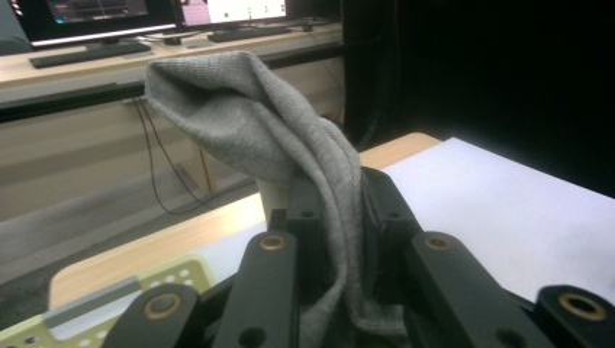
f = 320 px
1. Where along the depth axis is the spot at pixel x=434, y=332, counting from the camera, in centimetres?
Looks like 6.3 centimetres.
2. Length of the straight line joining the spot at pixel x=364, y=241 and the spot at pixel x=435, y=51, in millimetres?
Roughly 1364 millimetres.
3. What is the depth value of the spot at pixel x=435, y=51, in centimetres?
The spot at pixel x=435, y=51 sits about 125.4 centimetres away.
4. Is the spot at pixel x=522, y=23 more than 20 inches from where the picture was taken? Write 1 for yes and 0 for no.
1
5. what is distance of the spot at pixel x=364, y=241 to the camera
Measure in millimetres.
91 millimetres.
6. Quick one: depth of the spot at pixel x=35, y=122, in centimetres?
Depth: 109.6 centimetres.
